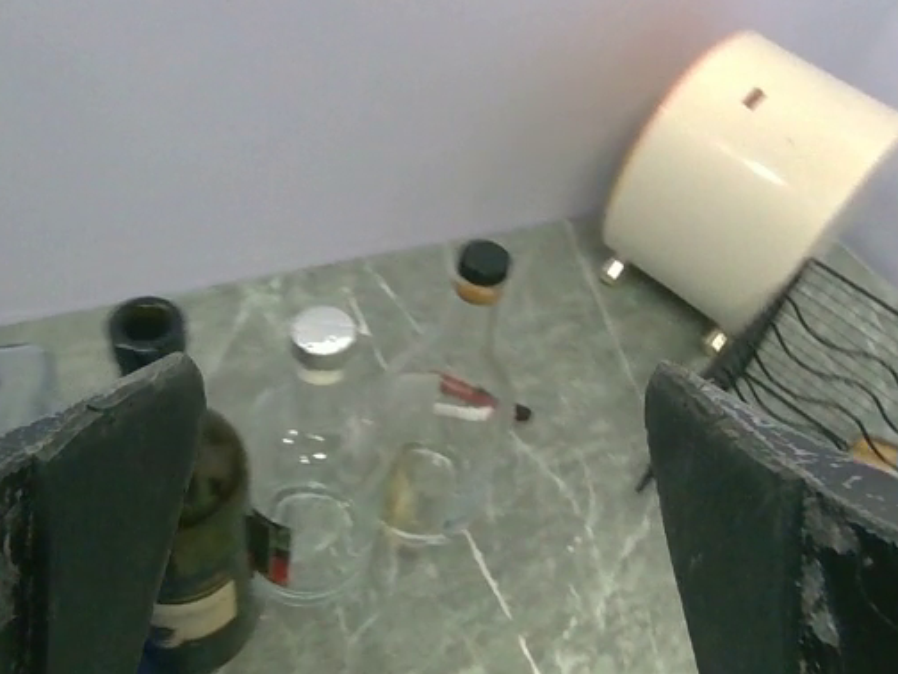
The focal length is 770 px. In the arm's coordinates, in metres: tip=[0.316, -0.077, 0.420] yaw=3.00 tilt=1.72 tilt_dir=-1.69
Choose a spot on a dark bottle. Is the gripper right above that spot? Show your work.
Dark bottle: pixel (205, 603)
Going straight down, the gripper lands: below the image
Error right in the image: about -0.074 m
Error up in the image: about 0.083 m
Image right, in the arm's axes = (cos(yaw), sin(yaw)) = (cos(3.00), sin(3.00)) = (-0.990, 0.141)
Image up, in the arm's axes = (-sin(yaw), cos(yaw)) = (-0.141, -0.990)
Move = error right * image right + error up * image up = -0.074 * (-0.990, 0.141) + 0.083 * (-0.141, -0.990) = (0.062, -0.093) m
New position = tip + move = (0.316, -0.077) + (0.062, -0.093) = (0.378, -0.170) m
Distance to move = sqrt(0.062^2 + (-0.093)^2) = 0.112 m
Lined up (within 0.02 m)? 0.112 >= 0.02, so no
